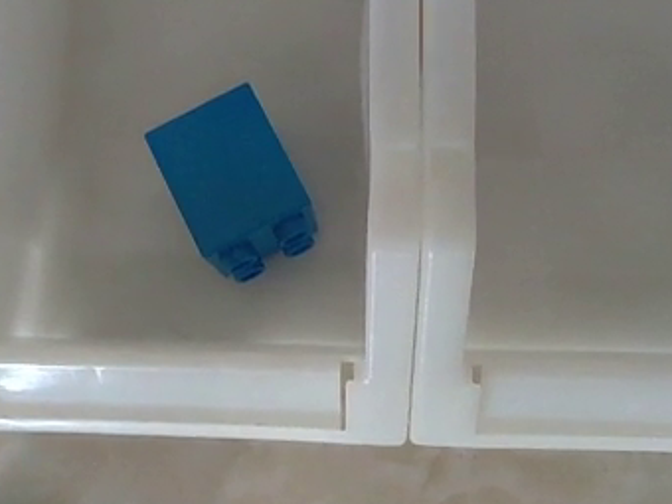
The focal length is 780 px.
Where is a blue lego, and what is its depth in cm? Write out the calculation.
Position in the image: (246, 206)
Opposite edges: (196, 109), (270, 256)
Size in pixels = √((270 - 196)² + (256 - 109)²) = 165 px
True size ≈ 4.4 cm
Distance = focal length × true size / size in pixels = 780 × 4.4 / 165 = 20.8 cm
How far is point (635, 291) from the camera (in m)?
0.22
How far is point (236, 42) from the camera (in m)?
0.25
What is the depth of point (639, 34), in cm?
23.8
